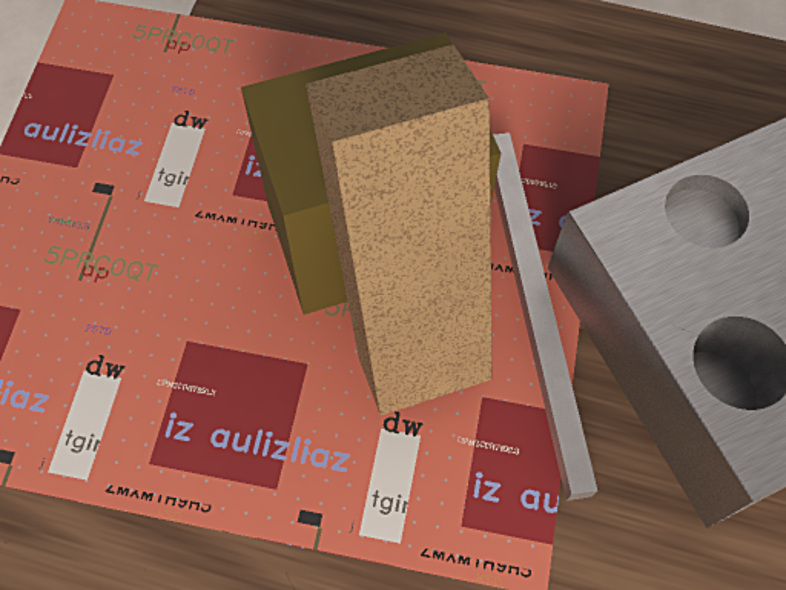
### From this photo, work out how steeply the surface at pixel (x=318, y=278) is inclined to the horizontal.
90°

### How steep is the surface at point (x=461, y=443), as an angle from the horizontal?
0°

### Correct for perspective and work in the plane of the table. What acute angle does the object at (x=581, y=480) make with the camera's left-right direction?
81°

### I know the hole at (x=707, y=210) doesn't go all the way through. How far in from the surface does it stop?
1.5 cm

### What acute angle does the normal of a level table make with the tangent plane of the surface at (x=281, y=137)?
90°

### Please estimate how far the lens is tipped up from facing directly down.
24°

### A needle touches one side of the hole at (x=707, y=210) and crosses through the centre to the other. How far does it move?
4.3 cm

